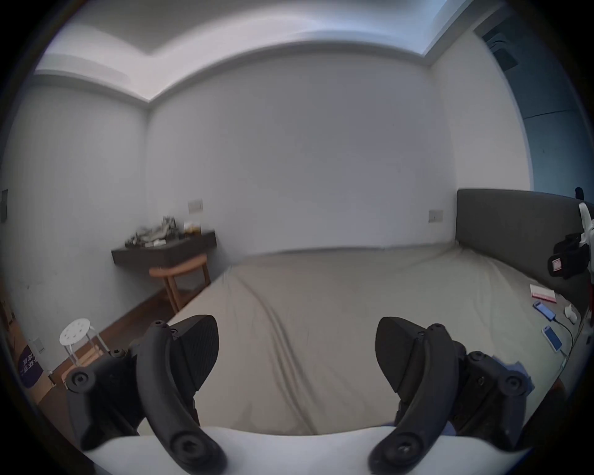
[request] In terms of depth, which comes first from the camera: point (174,115) or point (182,329)?
[reply] Point (182,329).
[request] In terms of depth, which comes first from the camera: point (233,163) or point (283,278)?
[reply] Point (283,278).
[request] Guess how far point (194,224) is from the lens. Round it.
[reply] Roughly 1.3 metres.
